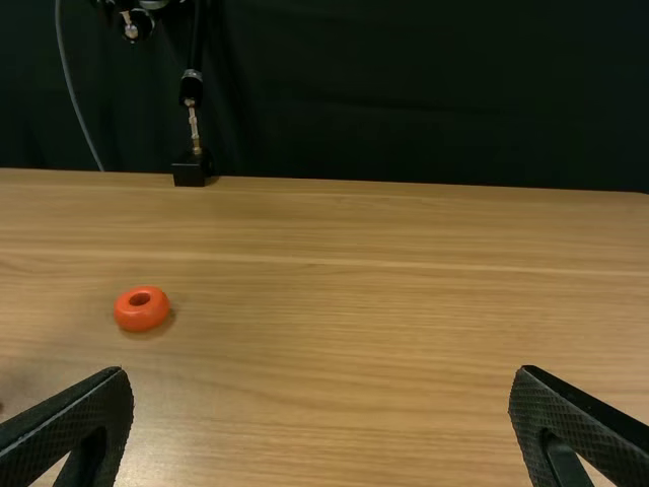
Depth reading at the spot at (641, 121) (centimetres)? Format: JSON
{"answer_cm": 61.6}
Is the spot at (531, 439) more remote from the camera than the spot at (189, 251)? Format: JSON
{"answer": false}
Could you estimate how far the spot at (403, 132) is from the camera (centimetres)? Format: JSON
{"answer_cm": 66.9}
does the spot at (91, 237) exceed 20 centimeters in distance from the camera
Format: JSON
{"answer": true}
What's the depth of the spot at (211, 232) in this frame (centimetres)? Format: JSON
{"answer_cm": 46.7}
